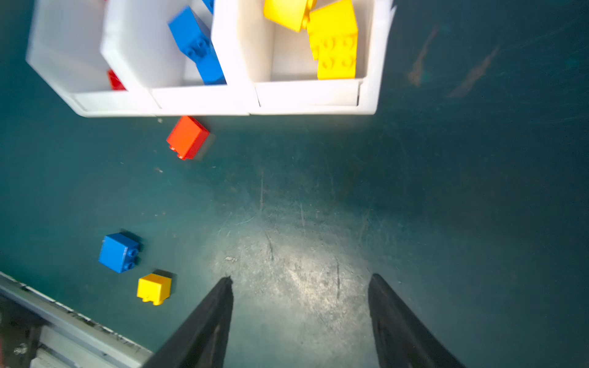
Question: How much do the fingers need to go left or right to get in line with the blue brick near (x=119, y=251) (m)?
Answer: Roughly 0.211 m to the left for the blue brick near (x=119, y=251).

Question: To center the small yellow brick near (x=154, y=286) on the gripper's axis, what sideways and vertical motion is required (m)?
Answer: The alignment correction needed for the small yellow brick near (x=154, y=286) in the gripper's own frame is 0.157 m to the left and 0.126 m down.

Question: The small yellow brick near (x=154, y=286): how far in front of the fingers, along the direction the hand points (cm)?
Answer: 9.4 cm along the approach axis.

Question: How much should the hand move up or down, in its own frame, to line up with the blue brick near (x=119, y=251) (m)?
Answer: For the arm to point straight at the blue brick near (x=119, y=251), its up/down shift in the end effector's frame is 0.105 m down.

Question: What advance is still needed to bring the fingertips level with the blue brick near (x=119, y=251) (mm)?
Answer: Roughly 124 mm ahead of the tips.

